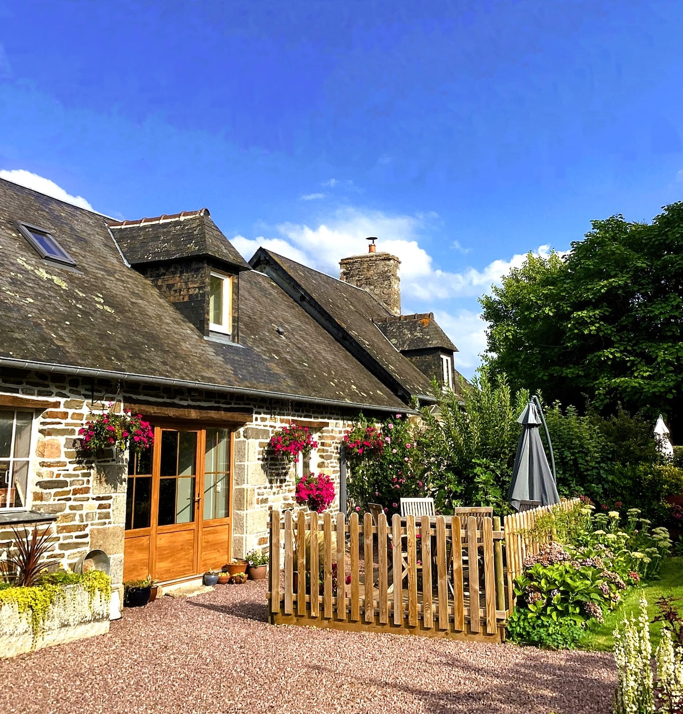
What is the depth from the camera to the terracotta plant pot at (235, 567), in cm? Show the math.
Edge pixels: (224, 567), (247, 567)
True size across the view ≈ 34.4 cm
Size in the image = 247 − 224 = 23 px
Focal length ≈ 630 px
Distance from the camera = focal length × true size / size in the image = 630 × 34.4 / 23 = 942.3 cm
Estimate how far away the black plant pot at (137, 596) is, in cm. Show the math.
Edge pixels: (124, 596), (150, 596)
True size across the view ≈ 31.6 cm
Size in the image = 150 − 124 = 26 px
Distance from the camera = focal length × true size / size in the image = 630 × 31.6 / 26 = 765.7 cm
